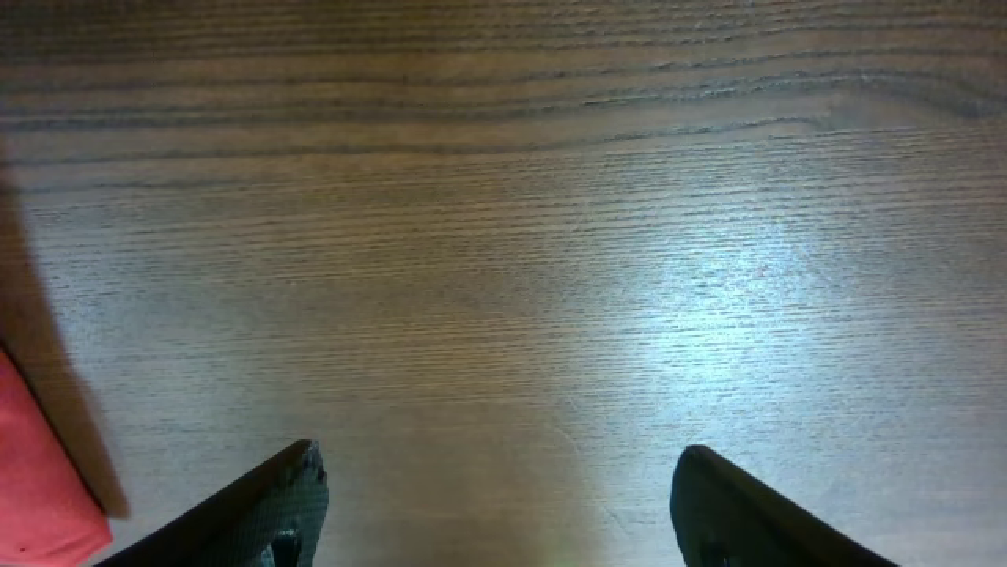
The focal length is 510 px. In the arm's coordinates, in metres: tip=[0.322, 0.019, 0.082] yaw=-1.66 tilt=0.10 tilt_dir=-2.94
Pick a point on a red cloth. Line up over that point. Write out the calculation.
Red cloth: at (54, 526)
Spot straight below the gripper: (493, 249)
Error right in the image ≈ -0.196 m
Error up in the image ≈ -0.129 m
Image right, in the arm's axes = (cos(yaw), sin(yaw)) = (cos(-1.66), sin(-1.66)) = (-0.089, -0.996)
Image up, in the arm's axes = (-sin(yaw), cos(yaw)) = (0.996, -0.089)
Move = error right * image right + error up * image up = -0.196 * (-0.089, -0.996) + (-0.129) * (0.996, -0.089) = (-0.111, 0.207) m
Goal = tip + move = (0.322, 0.019) + (-0.111, 0.207) = (0.211, 0.226) m
Length of the move = sqrt((-0.111)^2 + 0.207^2) = 0.235 m
Lined up before the move (within 0.02 m)? 0.235 >= 0.02, so no
